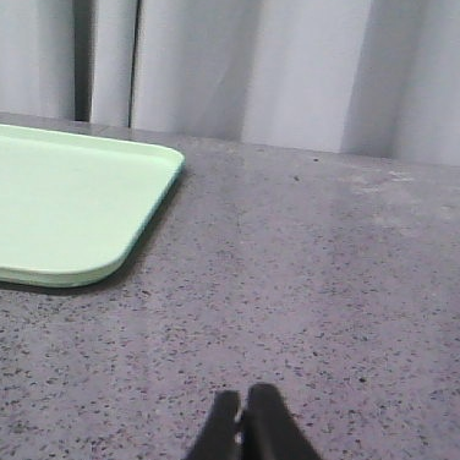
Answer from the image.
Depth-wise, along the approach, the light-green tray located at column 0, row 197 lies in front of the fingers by 0.31 meters.
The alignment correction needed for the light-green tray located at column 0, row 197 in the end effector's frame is 0.17 meters left and 0.03 meters down.
